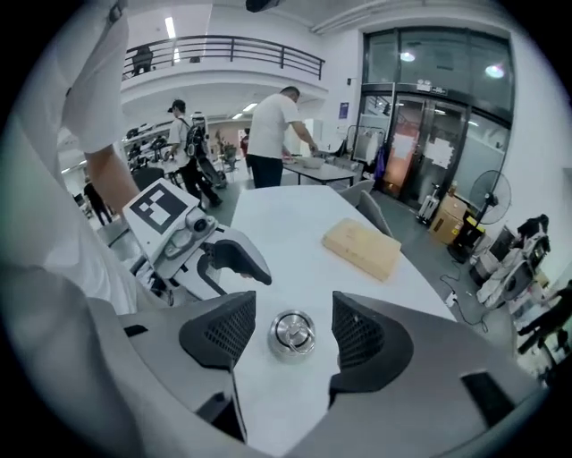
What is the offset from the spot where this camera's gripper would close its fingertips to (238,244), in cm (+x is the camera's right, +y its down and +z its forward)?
(-7.1, -2.8, 8.0)

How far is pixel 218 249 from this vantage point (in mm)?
180

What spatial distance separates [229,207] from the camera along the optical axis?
2.204 meters

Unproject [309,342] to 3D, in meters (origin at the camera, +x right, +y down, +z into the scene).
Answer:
(0.024, 0.156, 0.150)

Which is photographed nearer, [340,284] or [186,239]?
[186,239]

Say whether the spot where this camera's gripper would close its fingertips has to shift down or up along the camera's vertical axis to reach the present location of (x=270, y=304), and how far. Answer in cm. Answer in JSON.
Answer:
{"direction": "down", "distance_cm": 12.3}

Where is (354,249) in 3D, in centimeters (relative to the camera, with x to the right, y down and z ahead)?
(18.5, 6.4, 37.4)

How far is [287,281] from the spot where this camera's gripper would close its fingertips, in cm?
24.2

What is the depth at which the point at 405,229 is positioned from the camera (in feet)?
6.183

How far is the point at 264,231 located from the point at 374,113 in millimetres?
3974

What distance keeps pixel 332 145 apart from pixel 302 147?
0.981 meters

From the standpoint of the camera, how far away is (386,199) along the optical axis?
279.7 centimetres

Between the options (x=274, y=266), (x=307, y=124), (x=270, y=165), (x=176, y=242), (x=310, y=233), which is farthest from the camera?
(x=307, y=124)

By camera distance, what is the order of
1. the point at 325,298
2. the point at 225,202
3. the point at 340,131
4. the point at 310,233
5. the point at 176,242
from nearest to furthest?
the point at 176,242 → the point at 325,298 → the point at 310,233 → the point at 225,202 → the point at 340,131

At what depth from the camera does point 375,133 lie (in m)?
2.564

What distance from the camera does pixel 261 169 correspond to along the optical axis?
115.6 cm

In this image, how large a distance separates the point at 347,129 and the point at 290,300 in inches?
165.28

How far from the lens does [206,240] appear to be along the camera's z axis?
16.6 centimetres

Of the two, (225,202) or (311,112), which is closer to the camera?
(225,202)

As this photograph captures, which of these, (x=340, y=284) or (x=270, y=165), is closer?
(x=340, y=284)

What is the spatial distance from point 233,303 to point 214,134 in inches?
219.50

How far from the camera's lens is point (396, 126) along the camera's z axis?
2.145 meters

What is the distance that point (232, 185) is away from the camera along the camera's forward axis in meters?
3.032

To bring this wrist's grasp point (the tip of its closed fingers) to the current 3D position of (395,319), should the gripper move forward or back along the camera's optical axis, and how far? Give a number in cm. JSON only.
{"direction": "back", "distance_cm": 6.1}

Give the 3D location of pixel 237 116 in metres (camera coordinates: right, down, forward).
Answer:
(-2.040, -4.153, 4.014)

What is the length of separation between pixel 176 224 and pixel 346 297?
17.9cm

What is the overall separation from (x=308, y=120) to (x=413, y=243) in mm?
4314
